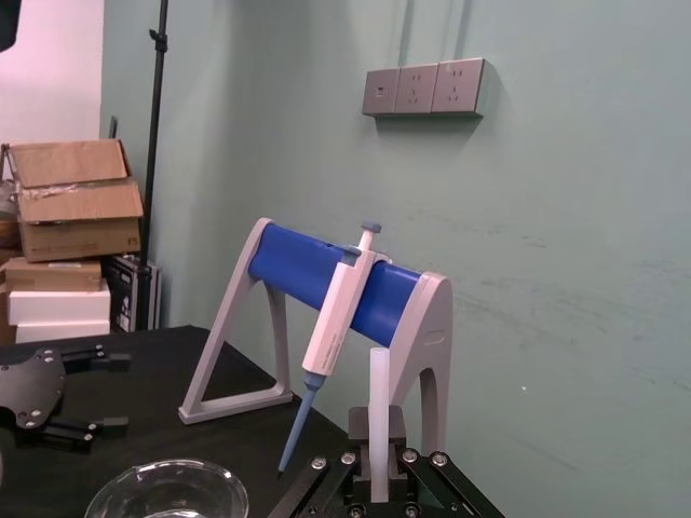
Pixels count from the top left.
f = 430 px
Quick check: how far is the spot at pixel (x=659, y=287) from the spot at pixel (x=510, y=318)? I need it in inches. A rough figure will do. 8
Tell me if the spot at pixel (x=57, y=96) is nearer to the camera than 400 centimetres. yes
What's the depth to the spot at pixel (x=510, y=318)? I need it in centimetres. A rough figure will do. 71
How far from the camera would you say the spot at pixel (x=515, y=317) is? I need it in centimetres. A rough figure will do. 70
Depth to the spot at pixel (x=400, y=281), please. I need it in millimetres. 376
